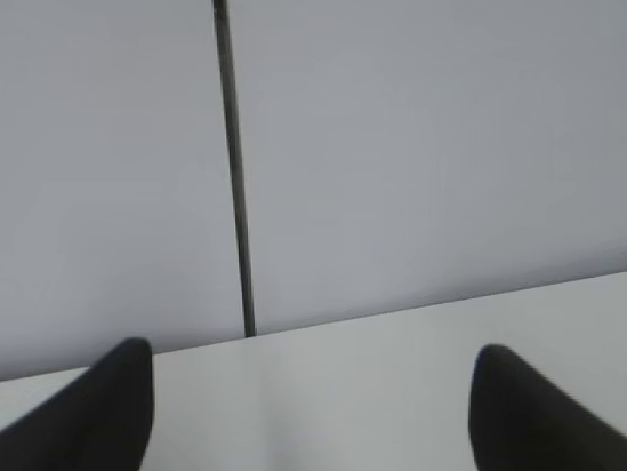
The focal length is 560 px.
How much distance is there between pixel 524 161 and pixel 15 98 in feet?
1.046

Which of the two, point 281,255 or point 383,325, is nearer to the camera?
point 281,255

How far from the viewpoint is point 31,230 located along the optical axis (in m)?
0.333

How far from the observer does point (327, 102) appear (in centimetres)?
32.5

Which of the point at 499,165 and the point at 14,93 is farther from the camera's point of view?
the point at 499,165

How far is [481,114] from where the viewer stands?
359mm

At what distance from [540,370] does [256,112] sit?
0.265 m

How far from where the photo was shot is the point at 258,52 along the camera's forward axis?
296 mm

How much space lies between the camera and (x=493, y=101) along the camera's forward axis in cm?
35.6

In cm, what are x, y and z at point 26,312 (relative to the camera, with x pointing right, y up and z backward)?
(-18.8, -5.0, -37.1)

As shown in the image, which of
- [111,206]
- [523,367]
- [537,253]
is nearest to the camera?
[523,367]

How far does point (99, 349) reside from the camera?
407 mm

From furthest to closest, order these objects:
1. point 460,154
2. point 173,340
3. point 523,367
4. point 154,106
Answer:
point 173,340, point 460,154, point 154,106, point 523,367

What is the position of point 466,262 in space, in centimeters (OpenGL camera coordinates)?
(12.0, -2.1, -44.3)

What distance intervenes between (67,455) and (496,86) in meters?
0.330

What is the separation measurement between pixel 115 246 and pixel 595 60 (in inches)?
12.77

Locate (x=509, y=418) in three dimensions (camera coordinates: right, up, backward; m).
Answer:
(0.035, -0.032, -0.101)

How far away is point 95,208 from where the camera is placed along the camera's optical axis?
1.092 feet

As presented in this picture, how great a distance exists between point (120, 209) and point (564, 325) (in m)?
0.331

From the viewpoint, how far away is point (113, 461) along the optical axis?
0.326 feet

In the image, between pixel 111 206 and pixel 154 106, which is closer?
pixel 154 106

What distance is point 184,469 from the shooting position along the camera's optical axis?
34.0 cm
